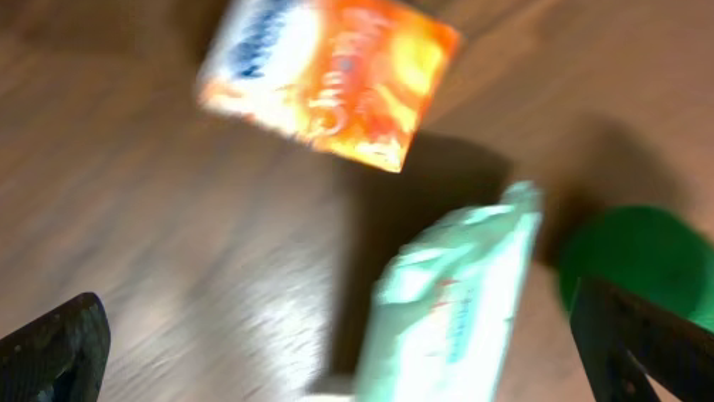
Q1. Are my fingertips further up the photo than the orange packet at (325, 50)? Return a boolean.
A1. false

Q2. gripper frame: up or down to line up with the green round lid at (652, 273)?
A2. down

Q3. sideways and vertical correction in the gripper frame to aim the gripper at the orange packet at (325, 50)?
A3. 1 mm to the left and 42 mm up

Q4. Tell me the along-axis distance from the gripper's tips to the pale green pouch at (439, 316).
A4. 58 mm

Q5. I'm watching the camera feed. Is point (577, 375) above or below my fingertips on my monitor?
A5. below

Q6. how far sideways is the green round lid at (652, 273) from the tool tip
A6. 131 mm to the right

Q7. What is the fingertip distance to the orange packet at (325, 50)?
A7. 82 mm

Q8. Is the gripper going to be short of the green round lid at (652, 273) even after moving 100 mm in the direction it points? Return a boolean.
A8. false

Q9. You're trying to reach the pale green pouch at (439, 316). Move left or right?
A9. right

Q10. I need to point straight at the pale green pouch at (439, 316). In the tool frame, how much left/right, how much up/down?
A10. 41 mm to the right and 52 mm down

